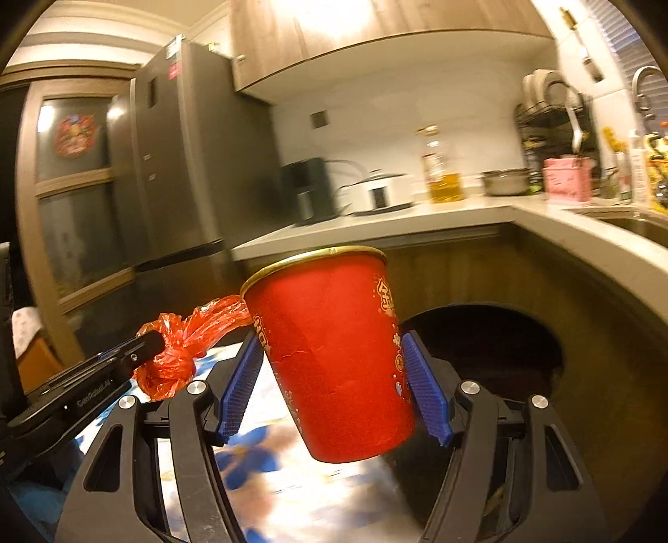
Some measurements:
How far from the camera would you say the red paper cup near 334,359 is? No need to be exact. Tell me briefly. Roughly 88 millimeters.
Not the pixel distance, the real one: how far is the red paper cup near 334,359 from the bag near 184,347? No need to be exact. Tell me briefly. Approximately 148 millimeters.
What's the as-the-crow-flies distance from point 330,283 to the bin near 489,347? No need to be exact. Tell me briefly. approx 332 millimeters
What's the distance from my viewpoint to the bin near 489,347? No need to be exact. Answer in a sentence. That's 313 millimeters.
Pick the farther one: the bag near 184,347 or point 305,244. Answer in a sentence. Point 305,244 is farther.
